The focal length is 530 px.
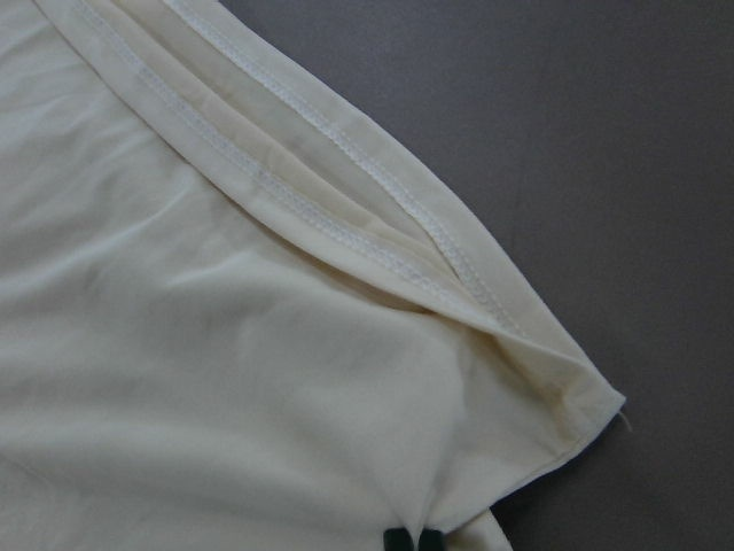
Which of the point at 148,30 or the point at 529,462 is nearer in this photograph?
the point at 529,462

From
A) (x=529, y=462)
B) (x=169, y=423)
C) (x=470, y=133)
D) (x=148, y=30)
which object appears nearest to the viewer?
(x=529, y=462)

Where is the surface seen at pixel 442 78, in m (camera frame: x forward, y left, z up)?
(0.231, -0.032, 0.085)

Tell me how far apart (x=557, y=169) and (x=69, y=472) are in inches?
8.92

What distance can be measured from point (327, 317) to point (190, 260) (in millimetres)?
64

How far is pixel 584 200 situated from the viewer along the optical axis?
0.209 meters

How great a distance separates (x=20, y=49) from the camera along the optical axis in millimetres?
264

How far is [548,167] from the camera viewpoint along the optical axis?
21.4 centimetres

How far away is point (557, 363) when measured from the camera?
0.184 m

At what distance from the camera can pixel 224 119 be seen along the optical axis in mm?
238

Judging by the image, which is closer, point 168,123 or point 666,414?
point 666,414

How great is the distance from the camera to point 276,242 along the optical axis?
0.223 m

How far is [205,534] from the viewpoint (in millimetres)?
192

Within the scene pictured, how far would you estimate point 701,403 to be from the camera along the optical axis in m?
0.185

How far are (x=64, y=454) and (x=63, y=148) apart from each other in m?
0.135

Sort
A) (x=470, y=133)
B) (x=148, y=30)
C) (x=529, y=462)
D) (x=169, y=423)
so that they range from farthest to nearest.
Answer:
(x=148, y=30), (x=470, y=133), (x=169, y=423), (x=529, y=462)

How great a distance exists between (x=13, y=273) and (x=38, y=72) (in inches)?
4.11

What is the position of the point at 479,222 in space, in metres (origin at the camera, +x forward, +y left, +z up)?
(0.212, -0.045, 0.021)

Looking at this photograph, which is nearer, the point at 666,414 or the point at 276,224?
the point at 666,414

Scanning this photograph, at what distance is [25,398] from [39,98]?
14.3 cm

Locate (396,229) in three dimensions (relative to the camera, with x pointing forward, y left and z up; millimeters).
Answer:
(217, -11, 18)

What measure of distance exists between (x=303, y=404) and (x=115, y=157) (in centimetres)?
14.3

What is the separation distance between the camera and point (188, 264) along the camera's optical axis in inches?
8.66
